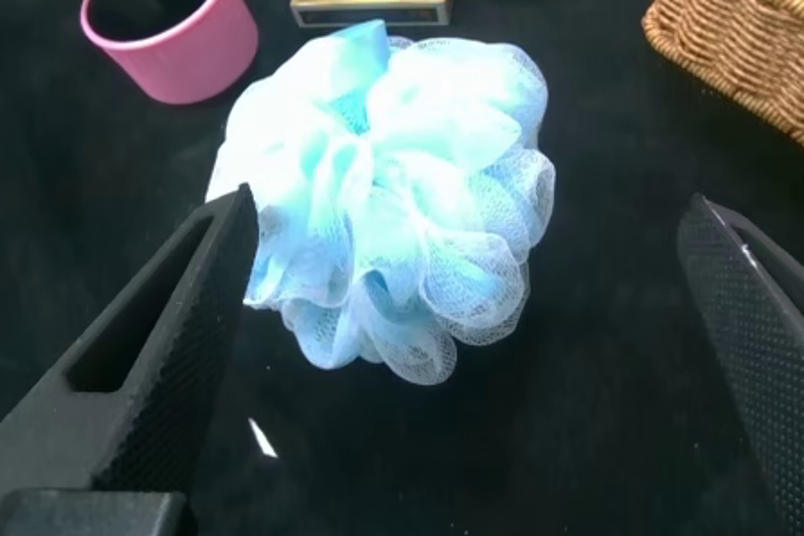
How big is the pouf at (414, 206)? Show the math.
Actual size ≈ 12.4 cm
Opposite edges: (212, 171), (545, 229)
Apparent size = √((545 - 212)² + (229 - 171)²) = 338 px
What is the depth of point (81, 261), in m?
0.316
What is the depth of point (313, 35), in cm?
36.2
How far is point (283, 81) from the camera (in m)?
0.215
